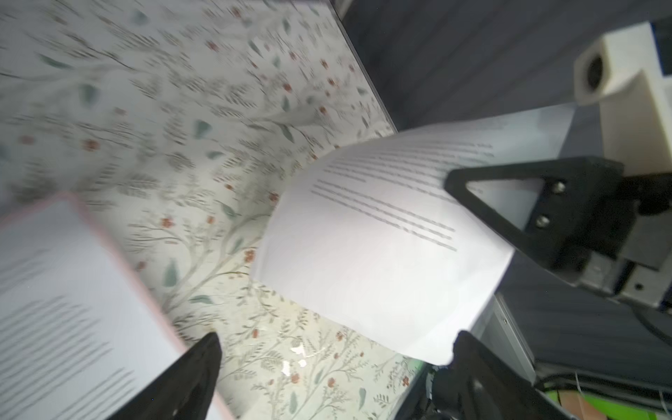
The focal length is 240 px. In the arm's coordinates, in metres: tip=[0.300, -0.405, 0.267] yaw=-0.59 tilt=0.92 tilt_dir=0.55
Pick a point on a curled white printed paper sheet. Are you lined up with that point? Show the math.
Curled white printed paper sheet: pixel (363, 261)
Spot straight below the gripper: (237, 315)
Error right in the picture ~ 0.070 m
Error up in the picture ~ 0.045 m
Picture right, in the arm's axes = (cos(yaw), sin(yaw)) = (cos(-0.59), sin(-0.59)) = (0.831, -0.556)
Picture up, in the arm's axes = (-sin(yaw), cos(yaw)) = (0.556, 0.831)
Move = error right * picture right + error up * picture up = 0.070 * (0.831, -0.556) + 0.045 * (0.556, 0.831) = (0.083, -0.002) m
Goal = tip + move = (0.300, -0.405) + (0.083, -0.002) = (0.383, -0.407) m
Length of the move = sqrt(0.083**2 + (-0.002)**2) = 0.083 m
Lined up (within 0.02 m)? 0.083 >= 0.02, so no
